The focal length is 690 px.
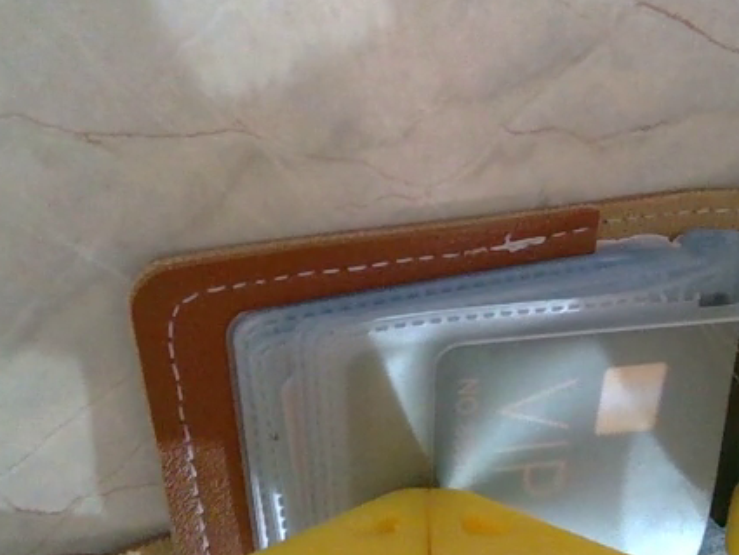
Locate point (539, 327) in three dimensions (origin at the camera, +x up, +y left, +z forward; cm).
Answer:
(-0.6, -2.0, 8.1)

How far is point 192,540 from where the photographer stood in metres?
0.09

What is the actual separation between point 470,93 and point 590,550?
51mm

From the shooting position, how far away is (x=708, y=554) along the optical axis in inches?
4.08

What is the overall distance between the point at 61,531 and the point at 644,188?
8.8 cm

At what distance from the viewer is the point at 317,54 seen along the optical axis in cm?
7.0

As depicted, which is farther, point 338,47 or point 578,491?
point 578,491

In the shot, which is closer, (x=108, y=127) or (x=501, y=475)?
(x=108, y=127)

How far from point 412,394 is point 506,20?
44mm

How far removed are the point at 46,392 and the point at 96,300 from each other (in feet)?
0.04

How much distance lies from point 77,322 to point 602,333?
61mm

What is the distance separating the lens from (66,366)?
79mm

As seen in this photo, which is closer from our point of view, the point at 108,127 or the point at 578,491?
the point at 108,127

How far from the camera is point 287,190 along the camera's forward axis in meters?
0.08

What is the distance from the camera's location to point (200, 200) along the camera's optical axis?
74 mm

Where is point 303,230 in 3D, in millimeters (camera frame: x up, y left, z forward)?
(5, 7, 79)

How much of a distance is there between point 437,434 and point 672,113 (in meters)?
0.05

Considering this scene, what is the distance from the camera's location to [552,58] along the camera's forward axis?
0.08m

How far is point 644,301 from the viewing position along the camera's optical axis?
8.3cm

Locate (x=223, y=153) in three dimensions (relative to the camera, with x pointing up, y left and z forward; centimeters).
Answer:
(1.3, 1.5, 7.2)

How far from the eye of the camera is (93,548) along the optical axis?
0.303 ft
